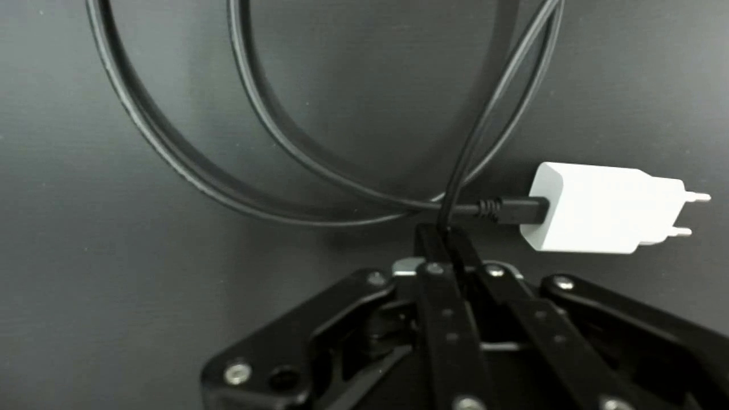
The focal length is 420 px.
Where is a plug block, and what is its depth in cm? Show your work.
Location: (603, 209)
Endpoints: (612, 253), (618, 167)
Size in the image = sqrt((618 - 612)**2 + (253 - 167)**2) = 86 px
Actual size ~ 4.0 cm
Depth = focal length * actual size / size in the image = 420 * 4.0 / 86 = 19.5 cm
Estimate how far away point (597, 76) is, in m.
0.187
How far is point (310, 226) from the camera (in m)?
0.187
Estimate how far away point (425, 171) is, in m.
0.192
